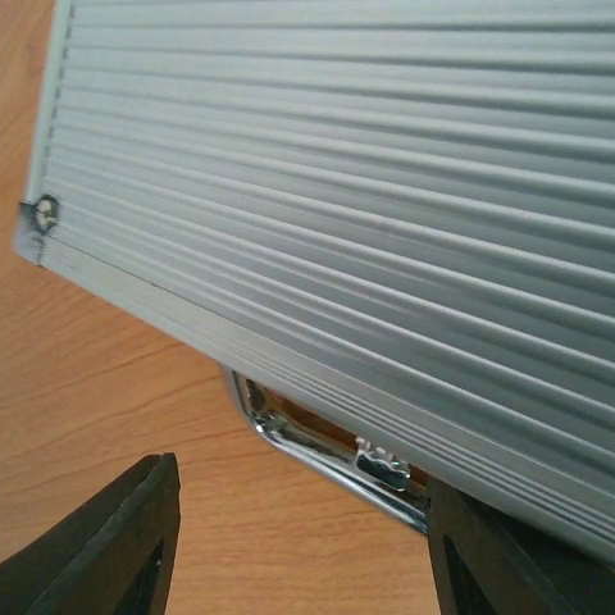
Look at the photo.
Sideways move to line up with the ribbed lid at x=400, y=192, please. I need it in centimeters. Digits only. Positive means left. -1.4
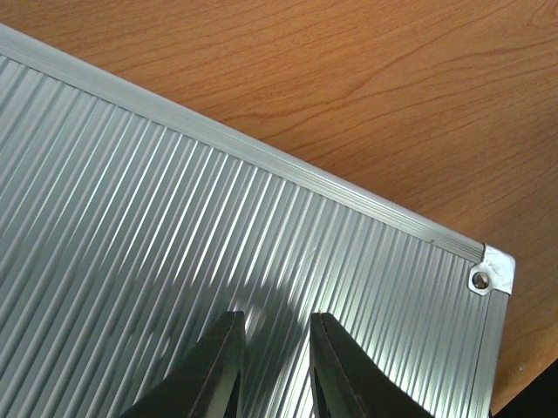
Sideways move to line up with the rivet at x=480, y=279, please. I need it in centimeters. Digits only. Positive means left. -7.5
